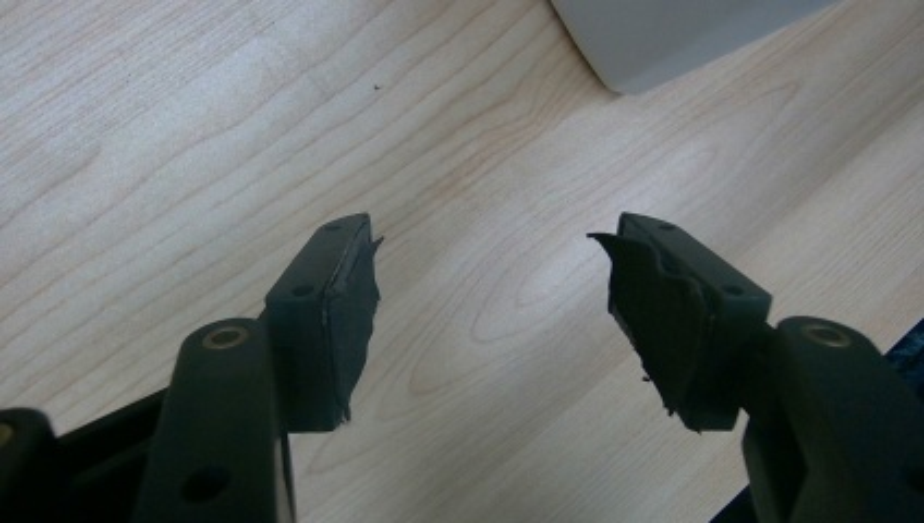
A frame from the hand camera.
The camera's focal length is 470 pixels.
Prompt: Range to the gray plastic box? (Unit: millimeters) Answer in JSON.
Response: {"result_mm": 158}

